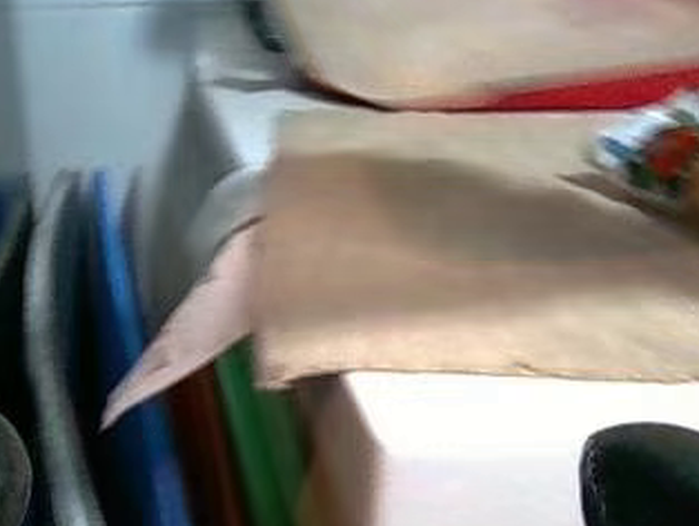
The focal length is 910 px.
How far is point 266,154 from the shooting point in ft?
1.42

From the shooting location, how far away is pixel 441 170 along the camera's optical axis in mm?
396

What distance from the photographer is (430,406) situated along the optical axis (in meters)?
0.21

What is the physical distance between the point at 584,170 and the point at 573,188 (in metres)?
0.03

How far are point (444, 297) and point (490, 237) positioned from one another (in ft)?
0.20

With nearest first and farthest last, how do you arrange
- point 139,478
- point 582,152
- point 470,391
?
point 470,391 → point 139,478 → point 582,152

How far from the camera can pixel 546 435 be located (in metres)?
0.20

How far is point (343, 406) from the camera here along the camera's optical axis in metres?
0.21

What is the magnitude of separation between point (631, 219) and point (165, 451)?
0.18 metres

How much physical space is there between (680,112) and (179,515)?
23.3cm

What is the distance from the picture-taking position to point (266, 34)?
1.902ft

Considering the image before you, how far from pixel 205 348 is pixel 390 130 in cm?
23.8

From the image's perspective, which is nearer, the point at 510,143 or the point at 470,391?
the point at 470,391

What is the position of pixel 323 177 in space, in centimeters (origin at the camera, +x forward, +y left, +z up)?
(38.4, 1.1, 3.4)

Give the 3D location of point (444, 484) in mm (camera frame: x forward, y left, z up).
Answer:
(200, -21, -49)

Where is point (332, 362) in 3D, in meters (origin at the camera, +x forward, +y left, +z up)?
(0.221, 0.004, -0.024)

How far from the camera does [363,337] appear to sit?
230mm

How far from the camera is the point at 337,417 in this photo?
0.22 metres

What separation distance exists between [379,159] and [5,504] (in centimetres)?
34.2

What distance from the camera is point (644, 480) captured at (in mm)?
91

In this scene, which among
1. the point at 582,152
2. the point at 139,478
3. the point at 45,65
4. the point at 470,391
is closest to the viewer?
the point at 470,391

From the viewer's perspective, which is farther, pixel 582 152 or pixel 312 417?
pixel 582 152
